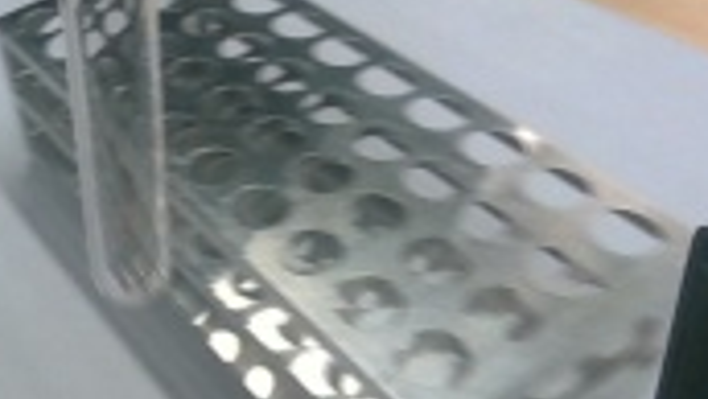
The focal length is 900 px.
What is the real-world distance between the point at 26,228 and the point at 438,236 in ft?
0.604

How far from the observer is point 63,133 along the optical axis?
0.331 meters

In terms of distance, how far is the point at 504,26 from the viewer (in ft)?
1.576

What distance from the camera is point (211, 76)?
1.013ft

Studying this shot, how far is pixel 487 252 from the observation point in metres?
0.250

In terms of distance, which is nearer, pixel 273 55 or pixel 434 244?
pixel 434 244

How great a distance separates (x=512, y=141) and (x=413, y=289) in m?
0.073

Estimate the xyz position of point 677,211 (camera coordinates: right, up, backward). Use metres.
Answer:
(0.120, -0.006, -0.380)

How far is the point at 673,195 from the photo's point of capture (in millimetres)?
387

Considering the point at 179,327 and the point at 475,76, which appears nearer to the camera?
the point at 179,327

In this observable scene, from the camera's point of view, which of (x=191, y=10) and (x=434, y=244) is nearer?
(x=434, y=244)

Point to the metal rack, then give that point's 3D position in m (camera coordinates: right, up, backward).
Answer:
(347,331), at (-0.002, -0.033, -0.229)

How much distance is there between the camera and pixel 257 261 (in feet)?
0.804

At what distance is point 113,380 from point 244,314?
2.63 inches

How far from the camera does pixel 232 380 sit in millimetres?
302

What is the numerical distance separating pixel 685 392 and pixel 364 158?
19.2 centimetres

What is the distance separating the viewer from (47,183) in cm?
37.3

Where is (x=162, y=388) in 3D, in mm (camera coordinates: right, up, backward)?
(-65, -65, -297)
